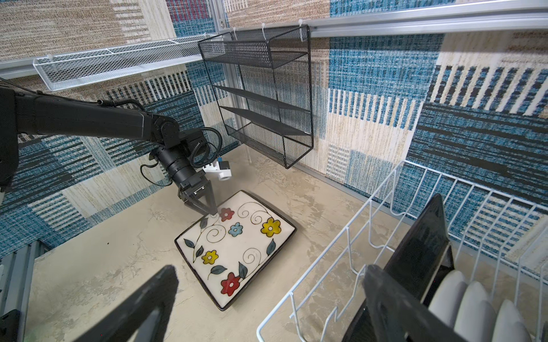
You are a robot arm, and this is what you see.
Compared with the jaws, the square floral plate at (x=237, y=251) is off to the left.
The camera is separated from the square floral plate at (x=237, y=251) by 42.6cm.
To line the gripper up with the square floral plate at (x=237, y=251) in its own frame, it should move 7.6cm left and 25.4cm down.
